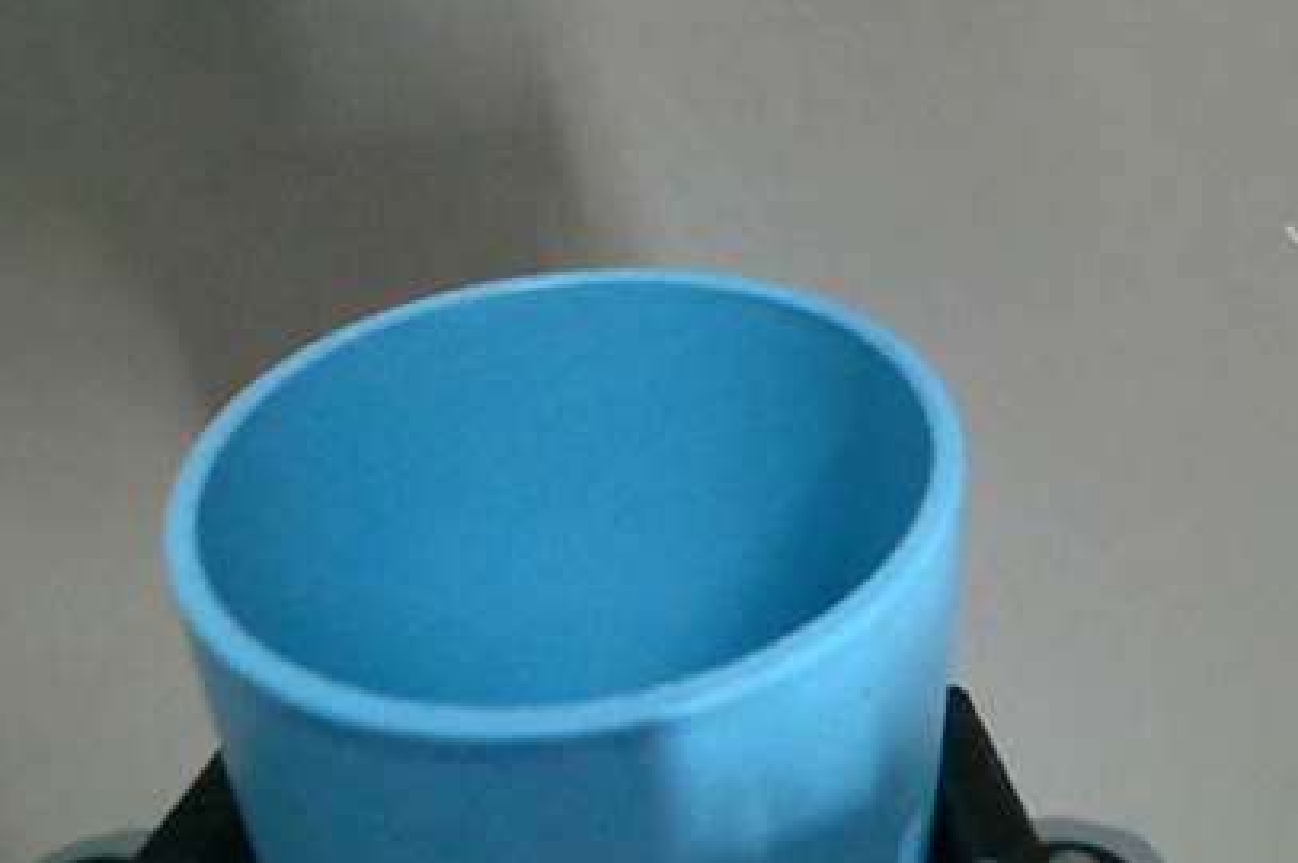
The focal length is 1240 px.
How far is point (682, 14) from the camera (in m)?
0.237
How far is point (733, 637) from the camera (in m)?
0.169
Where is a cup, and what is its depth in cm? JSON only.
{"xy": [557, 567], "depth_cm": 16.6}
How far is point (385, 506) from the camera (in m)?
0.152
